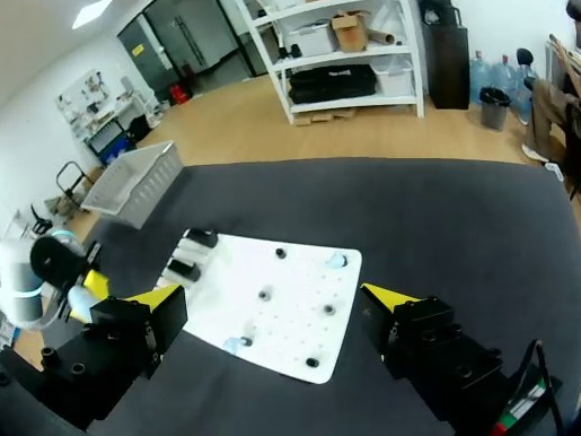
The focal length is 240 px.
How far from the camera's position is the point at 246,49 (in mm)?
3026

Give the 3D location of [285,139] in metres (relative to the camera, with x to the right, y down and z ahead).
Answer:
(-0.035, -0.647, 1.902)

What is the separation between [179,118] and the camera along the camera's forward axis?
3437 millimetres

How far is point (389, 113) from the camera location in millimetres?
1701

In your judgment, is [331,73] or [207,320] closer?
[207,320]

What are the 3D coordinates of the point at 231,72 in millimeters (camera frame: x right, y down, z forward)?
(-977, -2442, 3415)

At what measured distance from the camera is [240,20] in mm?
2611

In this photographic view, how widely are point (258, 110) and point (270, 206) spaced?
240.4 cm

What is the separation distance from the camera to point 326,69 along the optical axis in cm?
177.7

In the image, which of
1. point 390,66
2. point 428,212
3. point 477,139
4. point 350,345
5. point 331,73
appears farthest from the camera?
point 331,73

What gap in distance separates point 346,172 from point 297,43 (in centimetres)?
162.2

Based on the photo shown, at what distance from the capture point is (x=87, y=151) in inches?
110.67

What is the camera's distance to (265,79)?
3.172 meters

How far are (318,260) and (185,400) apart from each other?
0.257m

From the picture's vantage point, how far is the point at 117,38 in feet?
8.765

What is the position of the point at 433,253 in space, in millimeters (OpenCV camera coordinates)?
(171, 44, 246)

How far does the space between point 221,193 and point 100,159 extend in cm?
363.4

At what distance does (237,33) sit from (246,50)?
1.099ft

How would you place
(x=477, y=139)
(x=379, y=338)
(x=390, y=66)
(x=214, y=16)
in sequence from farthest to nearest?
(x=214, y=16), (x=390, y=66), (x=477, y=139), (x=379, y=338)

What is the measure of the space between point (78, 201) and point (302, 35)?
383.8cm

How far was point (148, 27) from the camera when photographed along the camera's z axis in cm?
261.3

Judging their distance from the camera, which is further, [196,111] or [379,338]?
[196,111]
